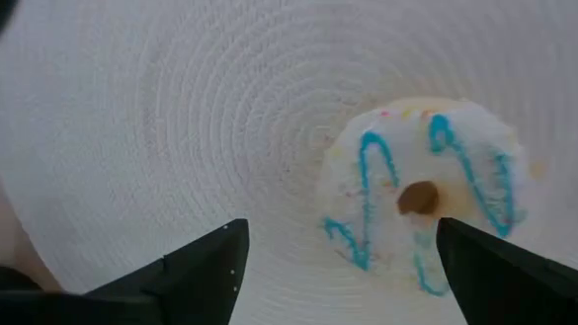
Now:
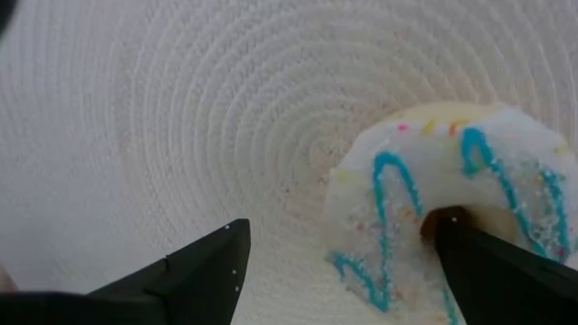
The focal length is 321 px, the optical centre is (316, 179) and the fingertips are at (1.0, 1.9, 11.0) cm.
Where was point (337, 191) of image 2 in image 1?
[330, 164]
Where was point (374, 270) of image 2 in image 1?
[358, 232]
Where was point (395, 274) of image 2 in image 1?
[375, 236]
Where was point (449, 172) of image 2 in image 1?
[420, 150]
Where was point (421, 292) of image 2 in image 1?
[396, 253]
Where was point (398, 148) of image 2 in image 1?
[380, 129]
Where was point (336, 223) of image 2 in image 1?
[328, 192]
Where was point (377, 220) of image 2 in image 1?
[361, 188]
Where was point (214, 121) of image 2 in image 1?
[229, 107]
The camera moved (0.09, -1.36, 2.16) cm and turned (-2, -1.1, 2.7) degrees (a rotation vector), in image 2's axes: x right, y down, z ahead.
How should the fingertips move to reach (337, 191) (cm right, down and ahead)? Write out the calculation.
In image 1: (330, 164)
Lens distortion: small
With the camera's turn undone = (330, 164) rotated by (2, 1.1, -2.7) degrees = (335, 152)
Disparity in y = 152 - 191 = -39 px
Pixels from centre = 152 - 179 = -27 px
Depth = (focal length · move down - pixels from centre · move ahead) / disparity = (321 · (-1.36) - (-27) · 2.16) / (-39) = (-436.56 - (-58.32)) / (-39) = -378.24 / (-39) = 9.7 cm
Right of the camera = (x - centre x) · depth / focal length = (337 - 316) · 9.7 / 321 = 0.6 cm
Down from the camera = (y - centre y) · depth / focal length = (191 - 179) · 9.7 / 321 = 0.4 cm
Offset = (right, down, depth) - fingertips = (0.6, 0.4, 9.7) - (1.0, 1.9, 11.0) = (-0.4, -1.5, -1.3) cm
Between the fingers? no
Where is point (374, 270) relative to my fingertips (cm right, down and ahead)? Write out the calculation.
In image 1: (358, 232)
Lens distortion: small
With the camera's turn undone = (358, 232) rotated by (2, 1.1, -2.7) degrees = (366, 219)
Disparity in y = 219 - 270 = -51 px
Pixels from centre = 219 - 179 = 40 px
Depth = (focal length · move down - pixels from centre · move ahead) / disparity = (321 · (-1.36) - 40 · 2.16) / (-51) = (-436.56 - 86.4) / (-51) = -522.96 / (-51) = 10.3 cm
Right of the camera = (x - centre x) · depth / focal length = (374 - 316) · 10.3 / 321 = 1.9 cm
Down from the camera = (y - centre y) · depth / focal length = (270 - 179) · 10.3 / 321 = 2.9 cm
Offset = (right, down, depth) - fingertips = (1.9, 2.9, 10.3) - (1.0, 1.9, 11.0) = (0.9, 1.0, -0.7) cm
Between the fingers? yes
